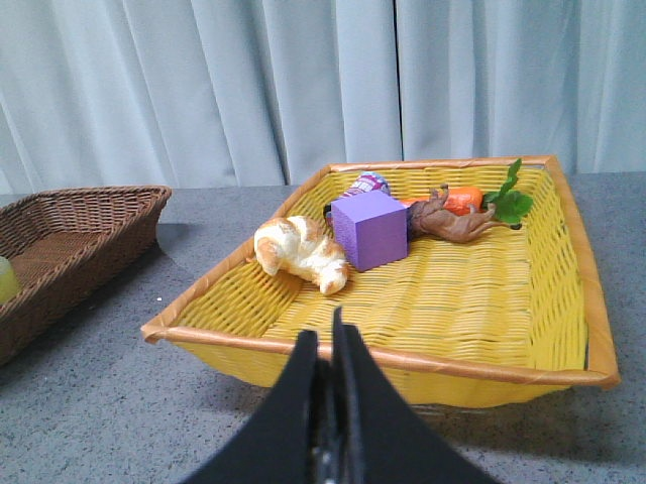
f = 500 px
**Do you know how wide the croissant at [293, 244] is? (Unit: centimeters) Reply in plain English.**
In reality, the croissant at [293, 244] is 5.7 cm wide.

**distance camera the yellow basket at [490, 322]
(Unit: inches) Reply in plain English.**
The distance between the lens and the yellow basket at [490, 322] is 16.0 in.

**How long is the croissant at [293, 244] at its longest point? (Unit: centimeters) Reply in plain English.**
The estimate for the length of the croissant at [293, 244] is 9.6 cm.

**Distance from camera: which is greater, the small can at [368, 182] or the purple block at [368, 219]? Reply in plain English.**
Comparing the purple block at [368, 219] and the small can at [368, 182], the more distant object is the small can.

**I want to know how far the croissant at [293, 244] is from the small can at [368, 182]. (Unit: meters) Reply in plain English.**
In the real scene, the croissant at [293, 244] and the small can at [368, 182] are separated by 0.160 m, point to point.

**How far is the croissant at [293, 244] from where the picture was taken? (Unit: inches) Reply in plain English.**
The distance between the lens and the croissant at [293, 244] is 18.4 in.

